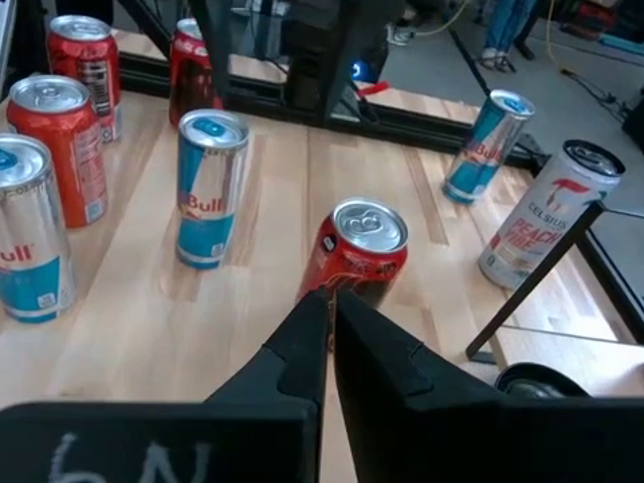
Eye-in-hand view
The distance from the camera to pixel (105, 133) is 0.459m.
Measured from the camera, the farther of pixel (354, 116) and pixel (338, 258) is pixel (354, 116).
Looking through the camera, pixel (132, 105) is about 0.554m away.
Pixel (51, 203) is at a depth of 0.268m.
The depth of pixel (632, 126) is 3.047m.
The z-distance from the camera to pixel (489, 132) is 0.506m.
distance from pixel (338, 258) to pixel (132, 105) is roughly 0.412m
